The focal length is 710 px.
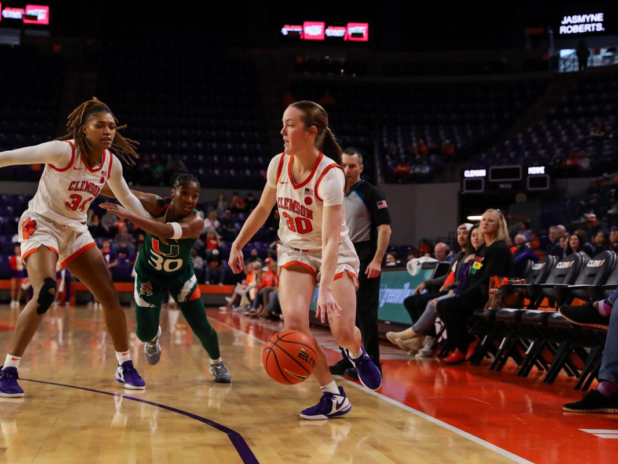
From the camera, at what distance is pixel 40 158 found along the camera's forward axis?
170 inches

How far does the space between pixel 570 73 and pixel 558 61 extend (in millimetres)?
761

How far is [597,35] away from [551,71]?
3222mm

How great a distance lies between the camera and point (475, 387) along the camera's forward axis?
5322mm

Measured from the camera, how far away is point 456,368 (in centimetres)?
652

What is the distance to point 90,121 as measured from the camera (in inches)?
174

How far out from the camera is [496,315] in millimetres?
6154

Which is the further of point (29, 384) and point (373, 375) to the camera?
point (29, 384)

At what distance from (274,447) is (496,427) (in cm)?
129

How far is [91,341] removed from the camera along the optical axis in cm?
791

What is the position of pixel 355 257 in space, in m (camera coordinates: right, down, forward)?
(0.26, 0.14, 3.94)

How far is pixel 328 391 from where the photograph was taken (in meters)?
3.86

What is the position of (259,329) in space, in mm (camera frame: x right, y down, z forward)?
(-760, 1488, 10837)

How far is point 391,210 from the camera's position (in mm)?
21714

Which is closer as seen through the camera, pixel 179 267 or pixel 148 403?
pixel 148 403

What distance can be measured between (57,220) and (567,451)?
3198mm

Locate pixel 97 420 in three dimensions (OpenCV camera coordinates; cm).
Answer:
(-108, 96, 362)

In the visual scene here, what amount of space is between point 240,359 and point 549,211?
10.2 metres

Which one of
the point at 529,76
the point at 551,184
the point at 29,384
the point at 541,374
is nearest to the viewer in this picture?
the point at 29,384

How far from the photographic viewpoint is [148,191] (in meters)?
20.4

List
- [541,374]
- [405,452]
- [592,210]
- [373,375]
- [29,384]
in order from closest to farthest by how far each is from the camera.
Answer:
[405,452] < [373,375] < [29,384] < [541,374] < [592,210]

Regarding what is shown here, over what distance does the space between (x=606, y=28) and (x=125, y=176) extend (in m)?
19.6

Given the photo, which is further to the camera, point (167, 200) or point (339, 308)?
point (167, 200)
